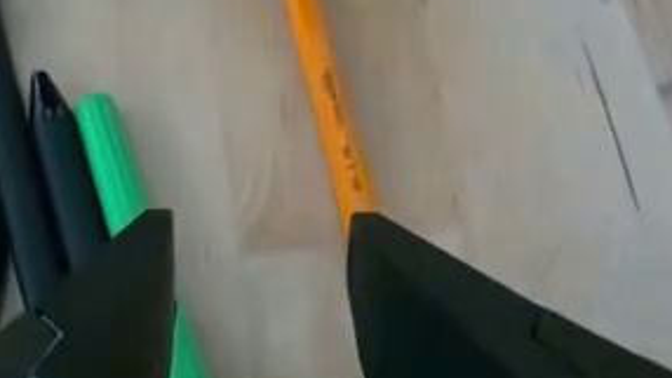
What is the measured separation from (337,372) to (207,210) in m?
0.04

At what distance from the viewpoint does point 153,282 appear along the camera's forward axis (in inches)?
3.28

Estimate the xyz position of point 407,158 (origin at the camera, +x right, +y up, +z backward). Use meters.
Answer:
(0.014, 0.007, -0.164)

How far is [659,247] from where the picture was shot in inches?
6.37

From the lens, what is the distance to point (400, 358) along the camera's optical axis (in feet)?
0.29

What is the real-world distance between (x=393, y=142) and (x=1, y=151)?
0.08 meters

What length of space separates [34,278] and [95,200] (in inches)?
0.76

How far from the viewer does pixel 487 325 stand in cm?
7.6

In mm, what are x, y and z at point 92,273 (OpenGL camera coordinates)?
(-27, -9, -82)

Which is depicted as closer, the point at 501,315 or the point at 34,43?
the point at 501,315

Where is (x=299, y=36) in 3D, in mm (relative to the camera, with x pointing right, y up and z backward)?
(-8, 34, -167)

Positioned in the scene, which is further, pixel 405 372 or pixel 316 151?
pixel 316 151

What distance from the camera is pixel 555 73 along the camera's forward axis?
17.1 cm

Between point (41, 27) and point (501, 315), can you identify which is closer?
point (501, 315)

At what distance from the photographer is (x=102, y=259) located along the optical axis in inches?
3.39

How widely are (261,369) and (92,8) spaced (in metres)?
0.09

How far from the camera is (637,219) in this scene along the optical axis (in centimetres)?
16.3

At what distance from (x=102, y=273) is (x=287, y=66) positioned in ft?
0.31

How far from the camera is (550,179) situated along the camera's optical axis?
16.4 centimetres

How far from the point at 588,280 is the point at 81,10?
12.2 centimetres

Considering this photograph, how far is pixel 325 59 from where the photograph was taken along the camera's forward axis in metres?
0.17
